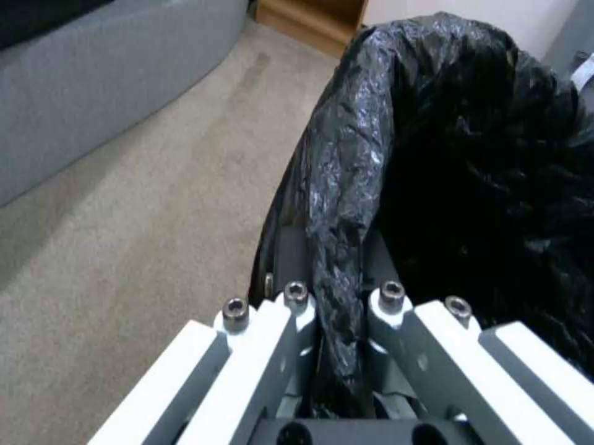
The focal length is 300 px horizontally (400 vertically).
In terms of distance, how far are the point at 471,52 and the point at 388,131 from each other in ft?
0.243

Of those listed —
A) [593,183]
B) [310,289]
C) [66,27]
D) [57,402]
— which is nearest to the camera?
[310,289]

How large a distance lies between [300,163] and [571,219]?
7.18 inches

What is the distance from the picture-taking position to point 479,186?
0.657 ft

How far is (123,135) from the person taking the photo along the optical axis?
2.006 feet

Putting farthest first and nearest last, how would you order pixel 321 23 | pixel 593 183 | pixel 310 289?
pixel 321 23, pixel 593 183, pixel 310 289

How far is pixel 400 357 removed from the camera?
0.082m

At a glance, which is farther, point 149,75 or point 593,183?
point 149,75

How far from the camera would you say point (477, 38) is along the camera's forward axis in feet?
0.498

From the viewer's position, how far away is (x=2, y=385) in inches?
13.39

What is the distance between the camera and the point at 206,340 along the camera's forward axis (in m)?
0.075

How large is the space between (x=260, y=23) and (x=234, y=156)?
0.679 meters

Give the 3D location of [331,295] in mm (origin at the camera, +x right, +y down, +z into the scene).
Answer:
(10, 16, 89)

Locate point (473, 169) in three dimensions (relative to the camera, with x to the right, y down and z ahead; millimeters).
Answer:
(115, -26, 196)

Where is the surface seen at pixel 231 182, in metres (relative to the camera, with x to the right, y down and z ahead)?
(-0.138, -0.063, 0.632)

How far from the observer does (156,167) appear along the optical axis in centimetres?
59.3

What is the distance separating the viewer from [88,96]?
50.8 cm

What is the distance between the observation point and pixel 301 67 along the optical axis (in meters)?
1.054

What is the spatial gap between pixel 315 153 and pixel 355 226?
0.030 meters

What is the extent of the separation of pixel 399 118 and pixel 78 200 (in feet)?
1.775

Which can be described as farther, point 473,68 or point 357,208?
point 473,68

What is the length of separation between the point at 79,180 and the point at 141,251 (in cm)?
16.3

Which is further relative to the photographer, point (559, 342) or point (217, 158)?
point (217, 158)
